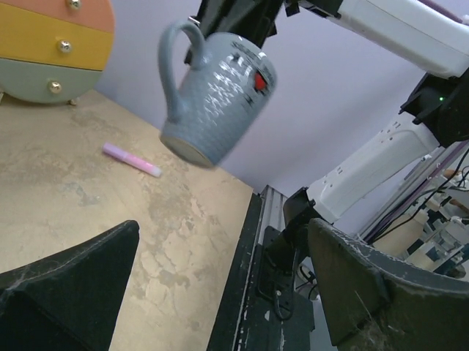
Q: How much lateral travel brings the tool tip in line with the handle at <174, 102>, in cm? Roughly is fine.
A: Left 3 cm.
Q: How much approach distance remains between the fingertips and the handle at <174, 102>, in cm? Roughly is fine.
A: About 9 cm.
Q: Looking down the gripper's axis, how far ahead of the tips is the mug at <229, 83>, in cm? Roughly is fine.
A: About 10 cm.
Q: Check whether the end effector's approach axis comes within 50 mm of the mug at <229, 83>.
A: Yes.
